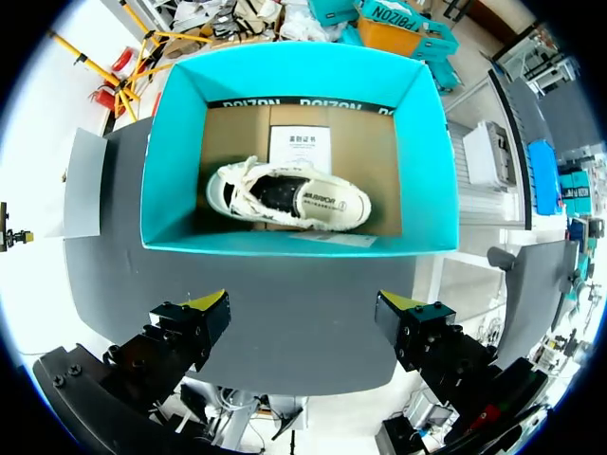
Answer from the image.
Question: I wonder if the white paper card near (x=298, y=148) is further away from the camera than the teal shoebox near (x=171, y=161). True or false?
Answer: true

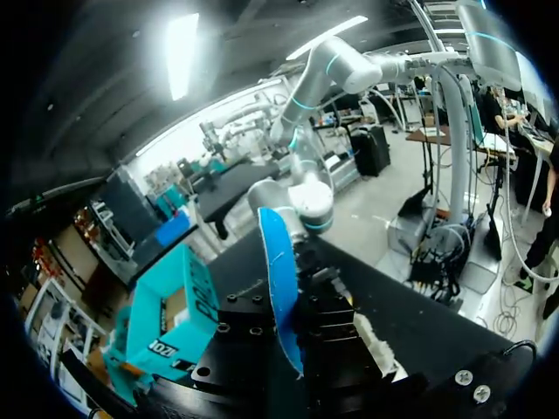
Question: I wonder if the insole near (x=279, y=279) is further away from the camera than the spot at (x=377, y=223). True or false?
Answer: false

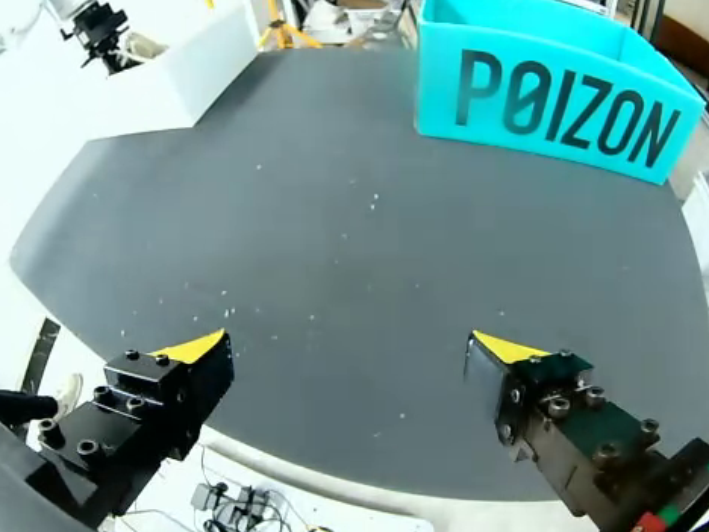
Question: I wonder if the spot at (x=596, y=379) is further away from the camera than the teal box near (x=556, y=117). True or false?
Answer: false

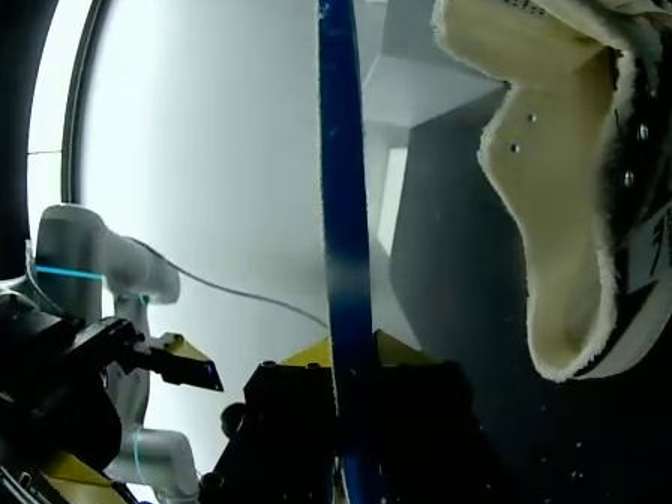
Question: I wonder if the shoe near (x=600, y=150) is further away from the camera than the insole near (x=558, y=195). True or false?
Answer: false

